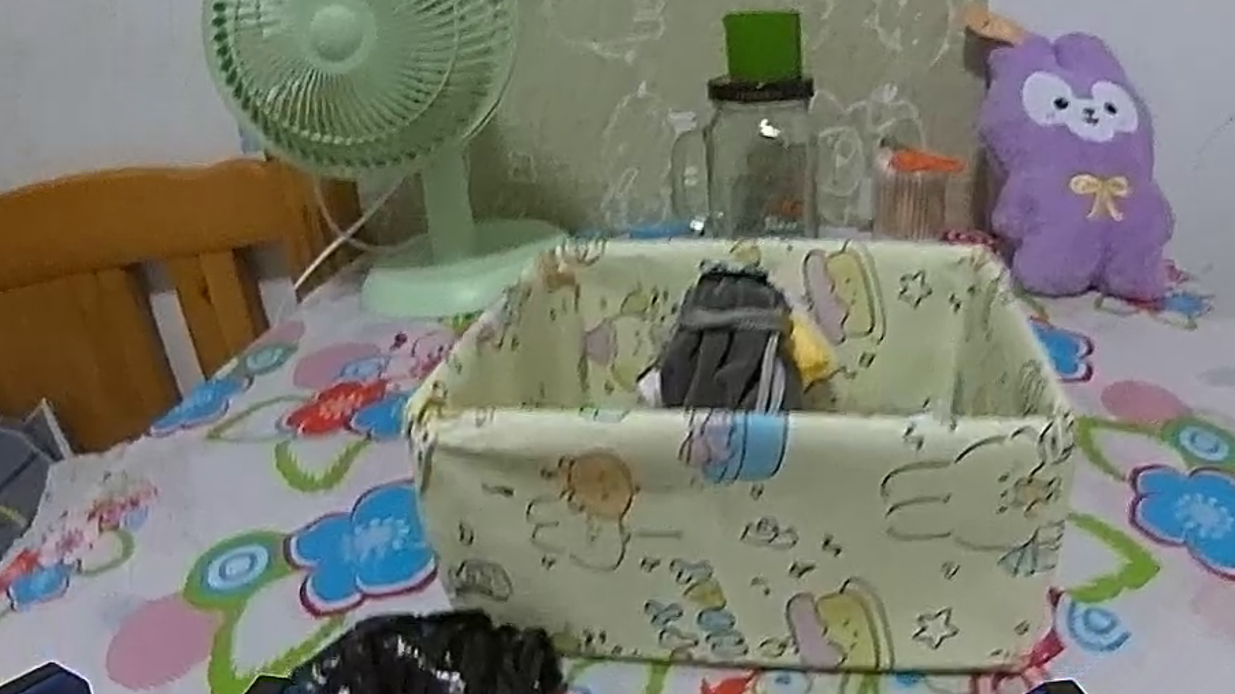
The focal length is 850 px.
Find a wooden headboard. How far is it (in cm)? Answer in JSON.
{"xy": [96, 275], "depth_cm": 76.9}
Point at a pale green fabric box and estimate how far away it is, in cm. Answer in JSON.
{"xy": [741, 523], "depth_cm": 23.7}
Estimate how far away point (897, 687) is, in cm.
26.1
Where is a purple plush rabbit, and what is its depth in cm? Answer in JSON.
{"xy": [1075, 167], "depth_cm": 50.3}
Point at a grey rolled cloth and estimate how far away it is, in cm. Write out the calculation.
Location: (726, 345)
Edges: (668, 335), (791, 339)
Span in pixels = √((791 - 668)² + (339 - 335)²) = 123 px
Actual span ≈ 4.5 cm
Depth = focal length × actual span / span in pixels = 850 × 4.5 / 123 = 31.1 cm
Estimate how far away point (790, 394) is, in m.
0.291
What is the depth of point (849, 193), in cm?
66.5
